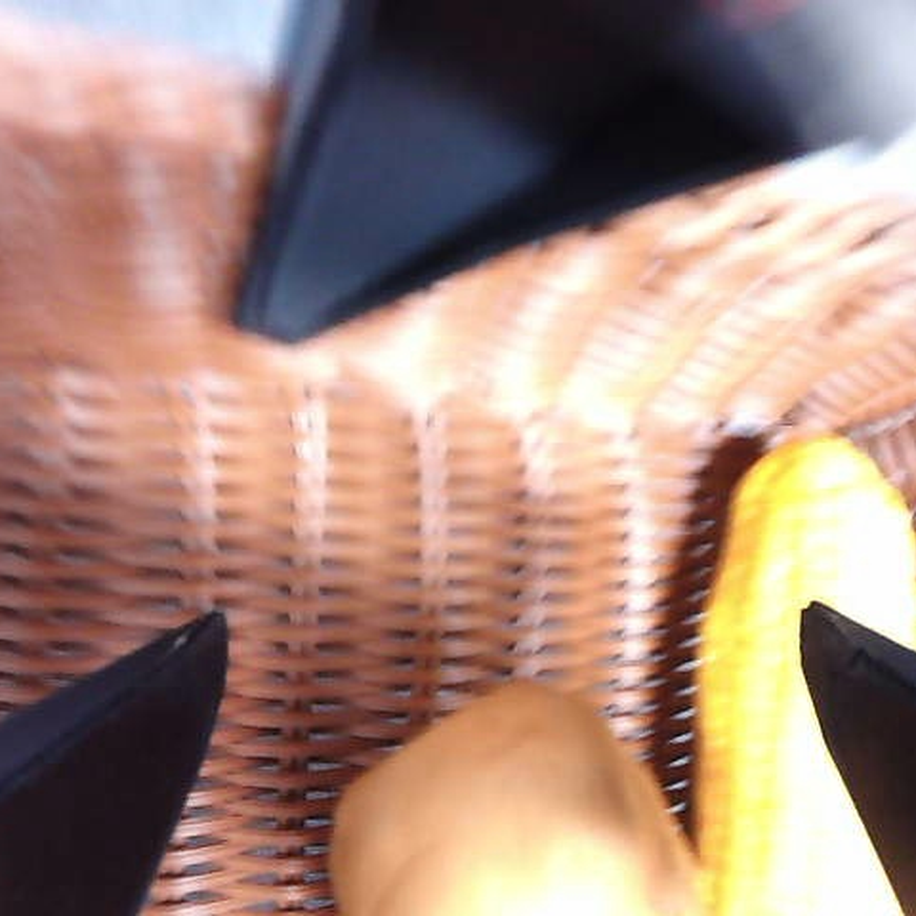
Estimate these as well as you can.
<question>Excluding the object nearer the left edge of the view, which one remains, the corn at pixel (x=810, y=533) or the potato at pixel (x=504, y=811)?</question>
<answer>the corn</answer>
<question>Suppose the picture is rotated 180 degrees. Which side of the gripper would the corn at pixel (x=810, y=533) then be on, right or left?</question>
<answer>left</answer>
